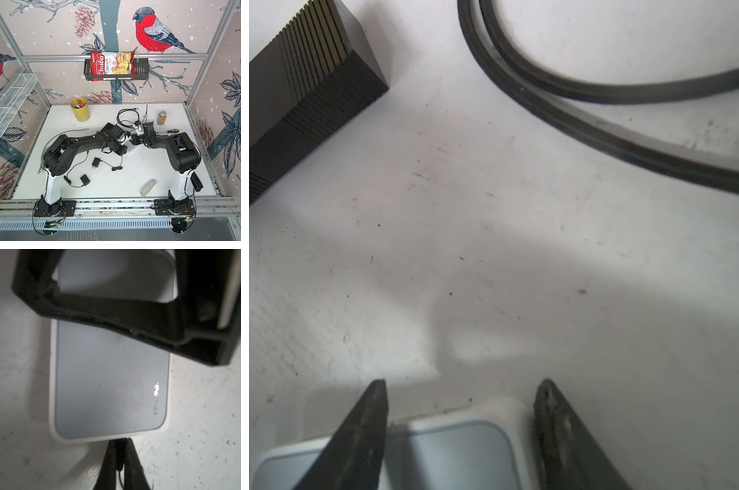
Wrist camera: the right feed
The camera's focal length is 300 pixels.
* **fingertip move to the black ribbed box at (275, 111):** left 10 centimetres, then up 6 centimetres, then forward 11 centimetres
